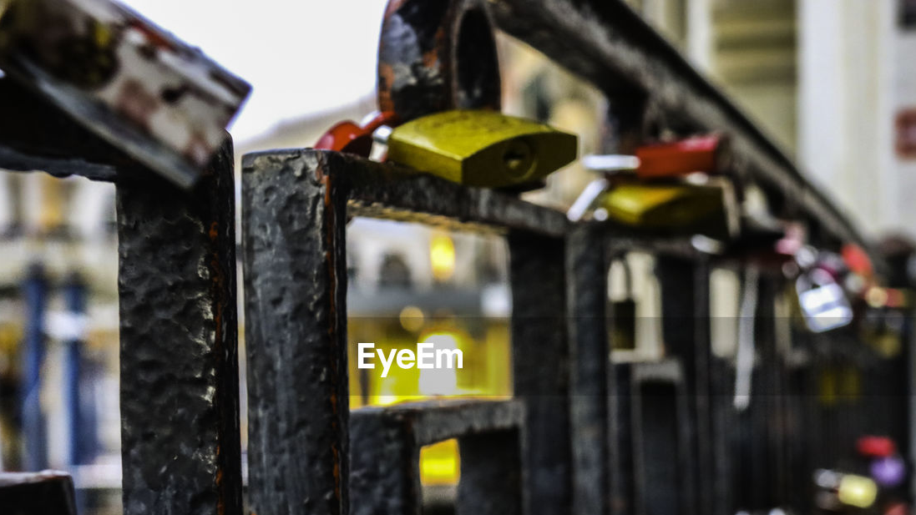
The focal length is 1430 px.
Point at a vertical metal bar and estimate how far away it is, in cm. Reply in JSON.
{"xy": [592, 450], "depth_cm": 43.8}
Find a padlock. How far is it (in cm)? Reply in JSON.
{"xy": [479, 148], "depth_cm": 30.5}
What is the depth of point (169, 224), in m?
0.263
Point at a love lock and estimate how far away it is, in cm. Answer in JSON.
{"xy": [668, 159], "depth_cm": 43.8}
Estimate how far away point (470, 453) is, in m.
0.368
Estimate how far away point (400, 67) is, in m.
0.330
